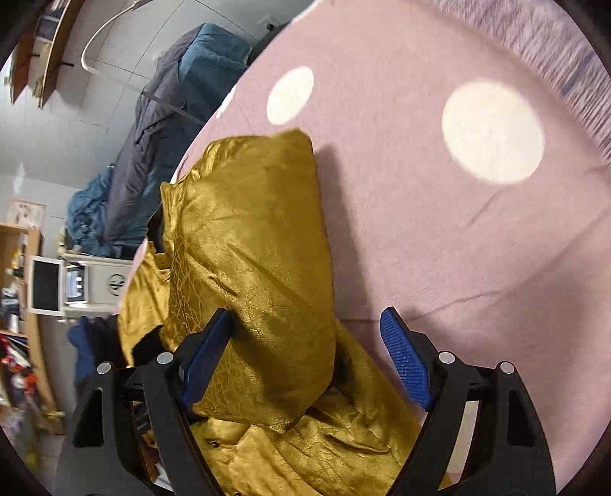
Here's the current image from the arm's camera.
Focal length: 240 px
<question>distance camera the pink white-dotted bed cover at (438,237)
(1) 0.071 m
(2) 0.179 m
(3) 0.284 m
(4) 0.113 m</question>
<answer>(4)</answer>
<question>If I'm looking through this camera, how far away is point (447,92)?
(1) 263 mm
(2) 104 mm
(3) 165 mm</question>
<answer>(2)</answer>
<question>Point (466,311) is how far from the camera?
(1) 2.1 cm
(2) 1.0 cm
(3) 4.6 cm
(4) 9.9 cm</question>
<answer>(4)</answer>
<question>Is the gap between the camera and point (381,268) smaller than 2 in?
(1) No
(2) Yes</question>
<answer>(1)</answer>
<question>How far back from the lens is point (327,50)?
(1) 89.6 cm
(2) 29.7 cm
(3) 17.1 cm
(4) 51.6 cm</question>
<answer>(3)</answer>
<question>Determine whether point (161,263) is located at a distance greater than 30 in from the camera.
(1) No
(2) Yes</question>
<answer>(1)</answer>
